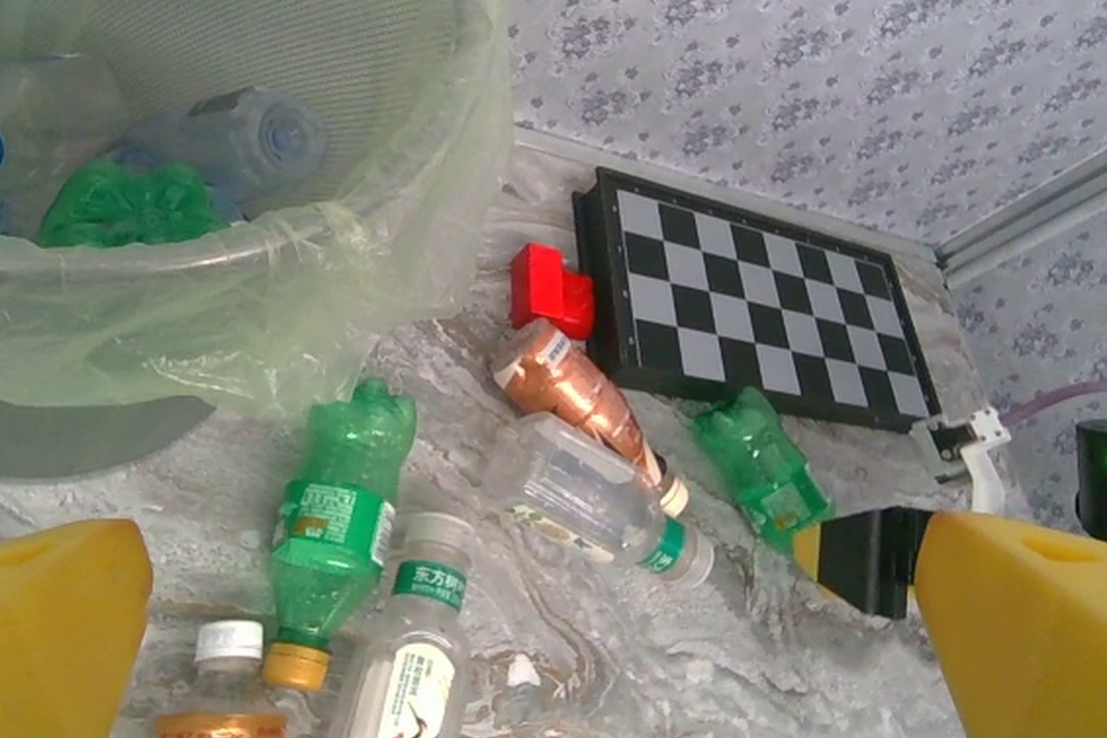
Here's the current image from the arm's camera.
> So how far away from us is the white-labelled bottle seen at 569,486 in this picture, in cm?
46.1 cm
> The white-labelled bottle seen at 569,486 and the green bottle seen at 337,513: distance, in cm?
14.0 cm
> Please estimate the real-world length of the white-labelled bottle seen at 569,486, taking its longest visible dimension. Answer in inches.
6.6 in
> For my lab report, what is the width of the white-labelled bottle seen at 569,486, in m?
0.062 m
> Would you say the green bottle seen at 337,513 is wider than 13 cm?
nope
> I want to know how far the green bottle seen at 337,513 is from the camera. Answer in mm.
393 mm
